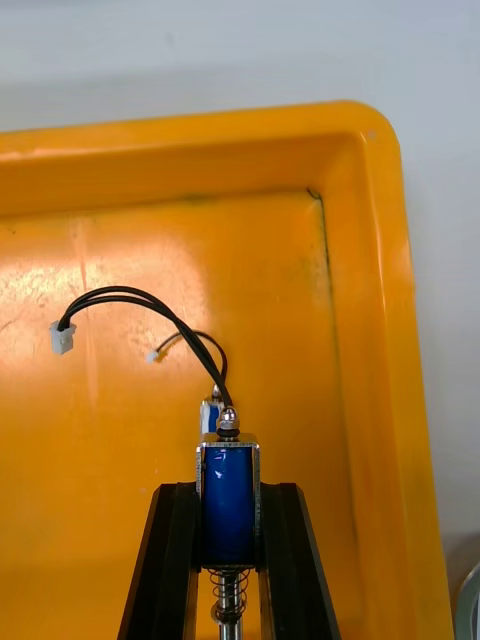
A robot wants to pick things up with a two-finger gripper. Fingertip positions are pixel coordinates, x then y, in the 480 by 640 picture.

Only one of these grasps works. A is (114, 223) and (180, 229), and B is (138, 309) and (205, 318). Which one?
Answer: B

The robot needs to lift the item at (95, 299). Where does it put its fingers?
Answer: [[40, 300], [199, 322]]

